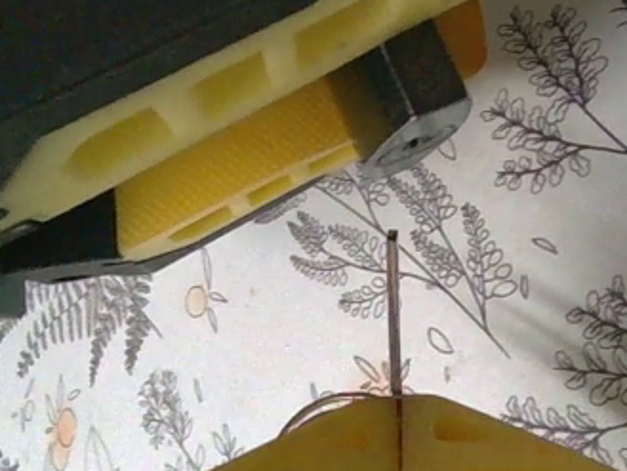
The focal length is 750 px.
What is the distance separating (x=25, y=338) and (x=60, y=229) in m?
0.17

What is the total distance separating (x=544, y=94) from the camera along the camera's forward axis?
129 millimetres

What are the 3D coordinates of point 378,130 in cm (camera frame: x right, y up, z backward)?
(0.8, 1.2, -8.8)

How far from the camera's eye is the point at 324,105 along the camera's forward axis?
99mm

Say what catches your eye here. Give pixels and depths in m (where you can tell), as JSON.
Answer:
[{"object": "key", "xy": [393, 309]}, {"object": "padlock", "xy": [414, 103], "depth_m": 0.080}]

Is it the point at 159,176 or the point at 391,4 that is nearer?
the point at 391,4

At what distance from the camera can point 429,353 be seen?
0.459 feet

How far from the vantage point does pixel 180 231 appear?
0.381 feet

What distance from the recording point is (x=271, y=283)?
0.17 metres

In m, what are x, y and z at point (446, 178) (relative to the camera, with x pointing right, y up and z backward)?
(0.026, 0.011, -0.142)

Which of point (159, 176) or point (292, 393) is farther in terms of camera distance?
point (292, 393)

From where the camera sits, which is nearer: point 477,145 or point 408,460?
point 408,460

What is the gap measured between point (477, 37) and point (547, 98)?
0.03 meters

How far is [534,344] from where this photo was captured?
125mm

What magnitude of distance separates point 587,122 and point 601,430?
0.05 meters

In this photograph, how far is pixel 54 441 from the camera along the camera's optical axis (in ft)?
0.76

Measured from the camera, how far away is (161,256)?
12.1 centimetres

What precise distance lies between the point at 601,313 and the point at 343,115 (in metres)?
0.05
